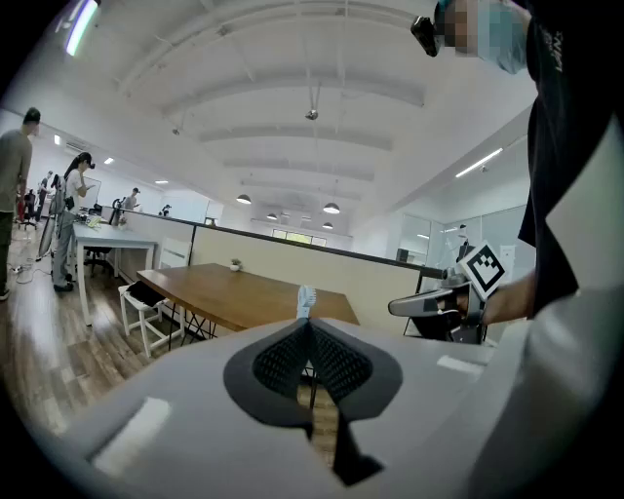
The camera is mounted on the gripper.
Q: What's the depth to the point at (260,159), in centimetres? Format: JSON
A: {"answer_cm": 396.5}
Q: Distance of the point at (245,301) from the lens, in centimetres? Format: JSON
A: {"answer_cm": 53.9}
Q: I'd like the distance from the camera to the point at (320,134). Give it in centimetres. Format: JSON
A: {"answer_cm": 296.2}
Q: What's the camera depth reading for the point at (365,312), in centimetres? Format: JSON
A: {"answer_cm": 92.3}
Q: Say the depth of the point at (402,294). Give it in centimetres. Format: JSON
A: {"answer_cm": 90.6}
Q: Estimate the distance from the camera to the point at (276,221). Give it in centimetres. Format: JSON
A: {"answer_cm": 607.2}
